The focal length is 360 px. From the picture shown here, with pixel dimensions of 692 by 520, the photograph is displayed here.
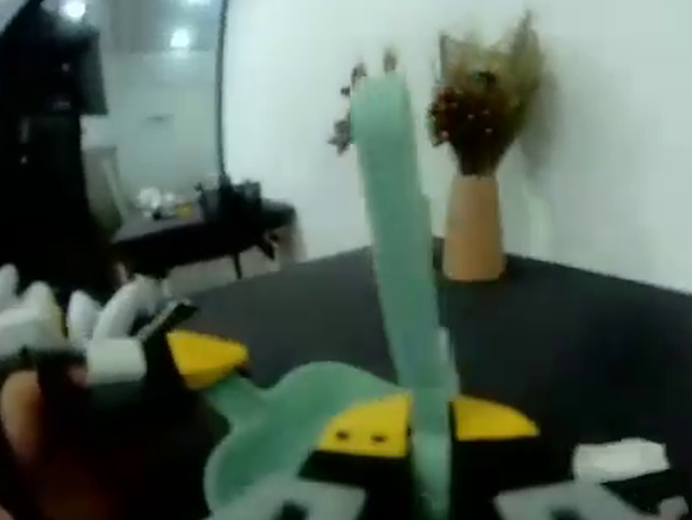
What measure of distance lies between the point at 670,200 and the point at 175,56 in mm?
2489

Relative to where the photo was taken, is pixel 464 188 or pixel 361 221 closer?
pixel 464 188

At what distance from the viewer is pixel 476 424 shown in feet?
0.30

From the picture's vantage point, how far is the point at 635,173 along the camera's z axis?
0.33 metres

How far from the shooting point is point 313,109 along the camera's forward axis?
1.01 meters

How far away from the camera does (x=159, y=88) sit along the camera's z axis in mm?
1855

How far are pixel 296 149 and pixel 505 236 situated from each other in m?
0.82

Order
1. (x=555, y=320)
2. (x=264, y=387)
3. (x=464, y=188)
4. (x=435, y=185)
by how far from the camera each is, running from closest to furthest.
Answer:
1. (x=264, y=387)
2. (x=555, y=320)
3. (x=464, y=188)
4. (x=435, y=185)

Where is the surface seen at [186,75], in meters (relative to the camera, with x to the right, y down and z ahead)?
(-1.088, -1.108, 1.896)

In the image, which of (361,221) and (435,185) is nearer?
(435,185)

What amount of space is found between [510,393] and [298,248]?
45.03 inches

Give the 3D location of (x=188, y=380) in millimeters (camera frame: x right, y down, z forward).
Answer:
(-88, 64, 171)

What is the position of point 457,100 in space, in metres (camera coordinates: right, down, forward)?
(0.127, -0.189, 0.376)

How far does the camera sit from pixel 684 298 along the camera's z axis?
28.1cm

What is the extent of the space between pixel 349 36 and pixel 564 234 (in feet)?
2.36

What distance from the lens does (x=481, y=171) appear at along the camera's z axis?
418mm

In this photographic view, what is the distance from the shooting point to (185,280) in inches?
81.15

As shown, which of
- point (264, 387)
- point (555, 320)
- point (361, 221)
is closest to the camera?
point (264, 387)

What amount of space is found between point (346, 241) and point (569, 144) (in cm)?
68.7

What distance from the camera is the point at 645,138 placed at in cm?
30.6

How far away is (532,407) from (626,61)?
431mm

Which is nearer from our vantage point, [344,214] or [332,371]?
[332,371]

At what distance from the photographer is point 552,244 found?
472mm
